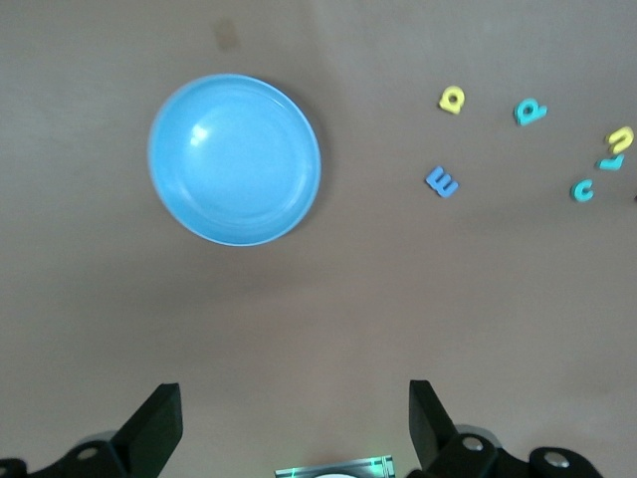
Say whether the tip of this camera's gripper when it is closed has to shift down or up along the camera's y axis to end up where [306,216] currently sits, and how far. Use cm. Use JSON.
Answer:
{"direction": "up", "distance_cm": 9.6}

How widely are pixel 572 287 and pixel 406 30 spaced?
1.305 ft

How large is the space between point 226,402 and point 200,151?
0.376m

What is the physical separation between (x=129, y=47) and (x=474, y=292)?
0.521 metres

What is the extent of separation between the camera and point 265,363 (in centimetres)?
56.5

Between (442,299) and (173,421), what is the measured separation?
0.445 m

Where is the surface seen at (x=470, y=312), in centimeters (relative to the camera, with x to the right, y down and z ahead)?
(20.7, 9.6, 53.5)

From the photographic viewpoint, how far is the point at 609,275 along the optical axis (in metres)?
0.514

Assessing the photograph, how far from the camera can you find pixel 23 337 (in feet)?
1.815

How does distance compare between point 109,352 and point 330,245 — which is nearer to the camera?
point 330,245

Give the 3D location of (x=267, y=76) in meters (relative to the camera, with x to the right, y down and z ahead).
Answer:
(-0.062, -0.191, 0.439)

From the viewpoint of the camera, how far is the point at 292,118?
44.4 cm

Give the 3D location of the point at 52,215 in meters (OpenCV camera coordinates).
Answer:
(-0.348, -0.036, 0.494)

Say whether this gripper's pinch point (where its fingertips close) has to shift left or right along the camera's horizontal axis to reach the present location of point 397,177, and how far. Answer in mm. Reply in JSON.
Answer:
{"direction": "right", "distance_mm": 104}

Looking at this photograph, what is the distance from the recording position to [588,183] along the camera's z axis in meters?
0.471

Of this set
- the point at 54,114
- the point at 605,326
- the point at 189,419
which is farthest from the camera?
the point at 189,419

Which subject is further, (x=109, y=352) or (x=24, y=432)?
(x=24, y=432)

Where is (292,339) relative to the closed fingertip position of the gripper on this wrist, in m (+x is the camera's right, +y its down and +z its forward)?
(-0.032, 0.074, 0.387)

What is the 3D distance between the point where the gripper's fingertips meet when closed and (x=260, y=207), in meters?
0.345

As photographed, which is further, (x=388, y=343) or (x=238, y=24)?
(x=388, y=343)

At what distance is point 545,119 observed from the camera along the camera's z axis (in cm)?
45.2

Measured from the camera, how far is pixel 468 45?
428mm

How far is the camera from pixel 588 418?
59.1cm

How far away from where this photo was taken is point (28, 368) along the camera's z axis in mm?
571

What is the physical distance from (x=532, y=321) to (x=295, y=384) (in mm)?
354

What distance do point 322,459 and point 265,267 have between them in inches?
13.69

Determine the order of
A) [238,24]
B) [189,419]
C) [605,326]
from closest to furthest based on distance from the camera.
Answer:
[238,24] → [605,326] → [189,419]
